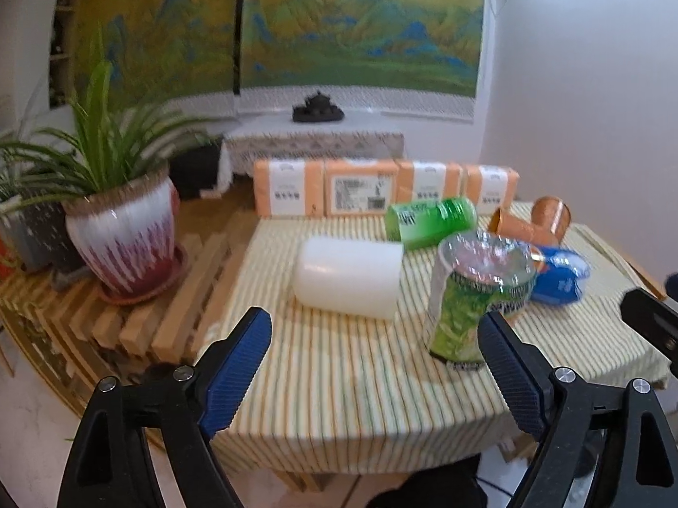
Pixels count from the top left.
Q1. how wide would u say the white roll is
[cm] Just the number.
A1. 9.3

Q2. How far back from the lens is the striped cloth, in cm? Just the number.
A2. 20.7

